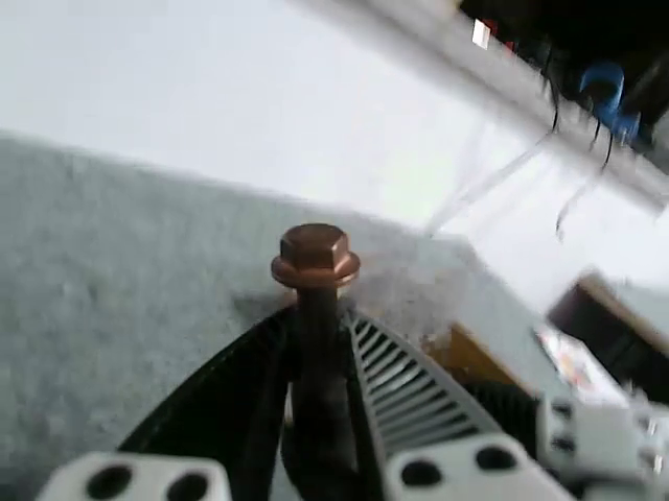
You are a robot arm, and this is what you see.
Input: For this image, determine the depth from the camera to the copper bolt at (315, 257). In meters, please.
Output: The depth is 0.108 meters.
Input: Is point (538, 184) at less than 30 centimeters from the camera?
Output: no
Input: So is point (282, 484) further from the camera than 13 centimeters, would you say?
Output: yes
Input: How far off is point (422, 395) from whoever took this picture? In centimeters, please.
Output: That's 9.5 centimeters.
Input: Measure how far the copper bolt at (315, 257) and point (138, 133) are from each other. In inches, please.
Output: Somewhere around 14.3 inches.
